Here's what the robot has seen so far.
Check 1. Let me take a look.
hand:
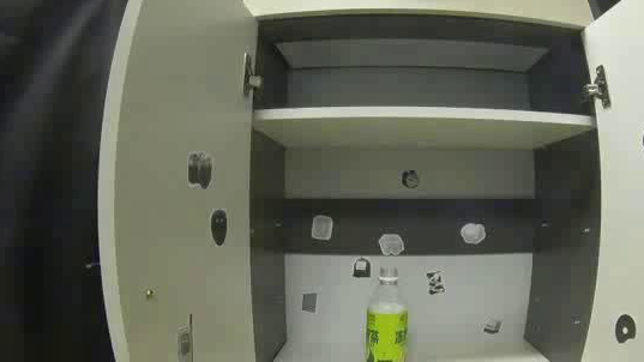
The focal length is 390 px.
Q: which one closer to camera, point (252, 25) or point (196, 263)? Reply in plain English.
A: The closer one is point (196, 263).
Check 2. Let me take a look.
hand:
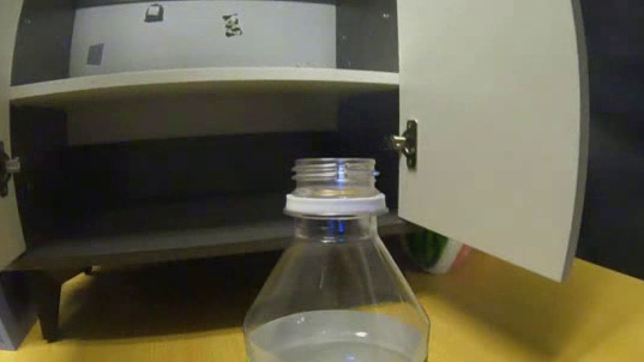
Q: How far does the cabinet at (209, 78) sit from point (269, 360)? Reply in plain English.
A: Roughly 34.2 cm in a straight line.
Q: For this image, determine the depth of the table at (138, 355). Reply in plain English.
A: It's about 34.2 cm away.
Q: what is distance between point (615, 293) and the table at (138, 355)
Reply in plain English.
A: approx 65.5 cm
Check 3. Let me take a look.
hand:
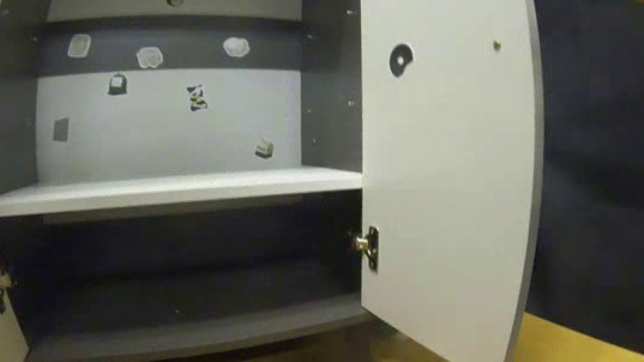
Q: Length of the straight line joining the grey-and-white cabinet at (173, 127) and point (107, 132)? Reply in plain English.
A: I'd say 11.8 cm.
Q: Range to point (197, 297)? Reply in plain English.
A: Depth: 52.4 cm.
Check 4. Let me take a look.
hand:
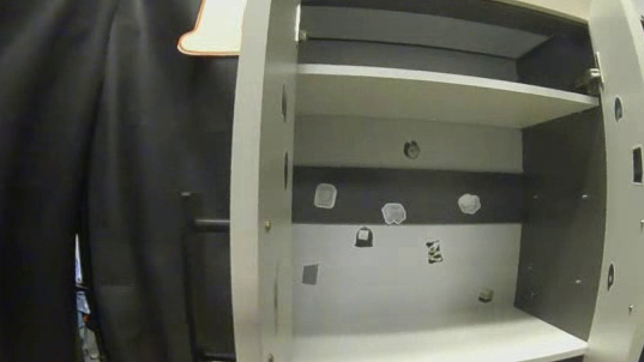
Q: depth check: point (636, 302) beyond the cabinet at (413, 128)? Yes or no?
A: no
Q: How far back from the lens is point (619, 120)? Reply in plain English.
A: Depth: 42.4 cm.
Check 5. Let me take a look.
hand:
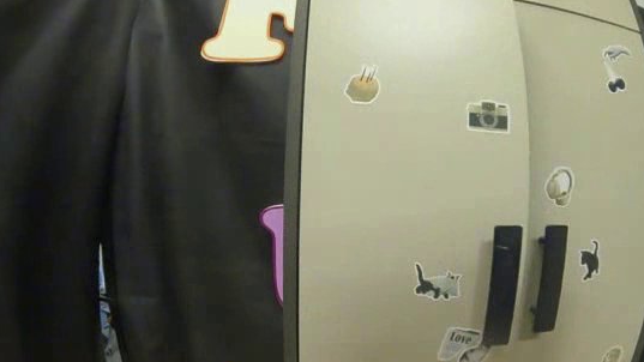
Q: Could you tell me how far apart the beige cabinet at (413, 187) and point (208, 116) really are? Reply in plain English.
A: That's roughly 51.9 cm.
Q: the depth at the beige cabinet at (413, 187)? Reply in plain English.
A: That's 39.2 cm.
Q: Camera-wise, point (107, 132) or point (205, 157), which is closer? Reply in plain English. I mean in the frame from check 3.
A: The closer one is point (107, 132).
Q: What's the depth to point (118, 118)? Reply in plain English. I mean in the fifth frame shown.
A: Close to 69.9 cm.
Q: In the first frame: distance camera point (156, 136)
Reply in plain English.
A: Somewhere near 26.0 cm.
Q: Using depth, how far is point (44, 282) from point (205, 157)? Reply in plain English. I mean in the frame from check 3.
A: I'd say 37.3 cm.
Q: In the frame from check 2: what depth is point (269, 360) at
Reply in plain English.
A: About 10.1 cm from the camera.
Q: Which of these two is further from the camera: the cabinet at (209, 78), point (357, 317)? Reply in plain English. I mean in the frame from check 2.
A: Farther: the cabinet at (209, 78)
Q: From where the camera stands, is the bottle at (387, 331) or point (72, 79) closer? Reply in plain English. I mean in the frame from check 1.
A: The bottle at (387, 331) is nearer.
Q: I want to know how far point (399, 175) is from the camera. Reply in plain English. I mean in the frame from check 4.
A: Its depth is about 71.4 cm.
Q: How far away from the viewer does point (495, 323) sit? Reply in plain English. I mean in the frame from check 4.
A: I'd estimate 62.2 cm.
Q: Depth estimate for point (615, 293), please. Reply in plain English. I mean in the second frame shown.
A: Estimated at 43.3 cm.
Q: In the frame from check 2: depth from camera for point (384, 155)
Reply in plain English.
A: It's roughly 50.7 cm from the lens.
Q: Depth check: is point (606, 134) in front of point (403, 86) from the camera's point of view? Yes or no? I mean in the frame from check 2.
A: no
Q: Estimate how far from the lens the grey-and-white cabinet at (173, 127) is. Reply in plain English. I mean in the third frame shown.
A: Maybe 62.7 cm.
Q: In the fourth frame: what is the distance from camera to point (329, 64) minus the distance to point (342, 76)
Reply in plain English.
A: I'd say 23.5 cm.
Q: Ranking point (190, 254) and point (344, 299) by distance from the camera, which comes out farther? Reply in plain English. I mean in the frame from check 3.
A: Point (190, 254) is further away.
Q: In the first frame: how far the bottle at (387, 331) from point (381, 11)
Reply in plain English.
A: ~49.3 cm
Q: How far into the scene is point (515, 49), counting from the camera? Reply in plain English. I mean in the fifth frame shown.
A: I'd estimate 38.9 cm.
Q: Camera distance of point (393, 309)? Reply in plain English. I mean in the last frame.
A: Close to 38.7 cm.
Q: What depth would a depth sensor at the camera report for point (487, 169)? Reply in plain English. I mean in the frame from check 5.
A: Somewhere near 38.9 cm.
